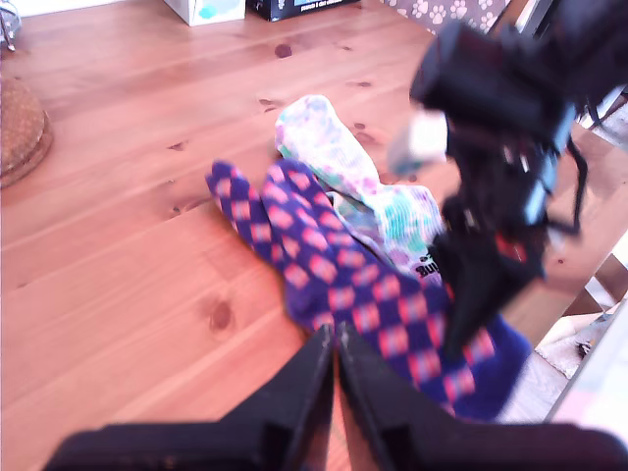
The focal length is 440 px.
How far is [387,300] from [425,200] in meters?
0.13

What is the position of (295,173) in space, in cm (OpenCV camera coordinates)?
(-2.6, -7.1, 46.2)

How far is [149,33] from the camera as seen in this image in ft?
2.11

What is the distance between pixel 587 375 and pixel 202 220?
386mm

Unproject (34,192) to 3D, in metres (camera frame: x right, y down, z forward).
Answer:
(-0.274, -0.046, 0.427)

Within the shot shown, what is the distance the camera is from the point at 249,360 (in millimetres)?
361

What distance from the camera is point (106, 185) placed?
0.45 meters

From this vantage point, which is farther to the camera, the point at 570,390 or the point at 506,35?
the point at 570,390

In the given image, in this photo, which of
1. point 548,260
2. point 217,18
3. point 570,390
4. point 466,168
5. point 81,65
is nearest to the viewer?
point 466,168

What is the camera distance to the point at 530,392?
0.41 meters

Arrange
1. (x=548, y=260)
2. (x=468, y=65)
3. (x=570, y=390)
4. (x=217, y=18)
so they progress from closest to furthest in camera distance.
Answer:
1. (x=468, y=65)
2. (x=570, y=390)
3. (x=548, y=260)
4. (x=217, y=18)

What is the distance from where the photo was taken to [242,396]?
0.34 m

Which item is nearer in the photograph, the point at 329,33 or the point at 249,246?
the point at 249,246

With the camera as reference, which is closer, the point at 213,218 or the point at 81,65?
the point at 213,218

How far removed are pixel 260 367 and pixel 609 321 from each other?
358 millimetres

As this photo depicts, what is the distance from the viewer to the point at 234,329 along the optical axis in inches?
14.80

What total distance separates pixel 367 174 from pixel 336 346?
0.37 meters

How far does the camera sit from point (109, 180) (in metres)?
0.46

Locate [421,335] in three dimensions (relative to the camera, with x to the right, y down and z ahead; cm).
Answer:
(8.1, 7.6, 35.6)

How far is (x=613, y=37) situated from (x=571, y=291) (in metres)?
0.30

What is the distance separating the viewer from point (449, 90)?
28.1 centimetres

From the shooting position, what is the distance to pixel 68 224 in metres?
0.41

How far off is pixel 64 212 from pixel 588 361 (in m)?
0.51
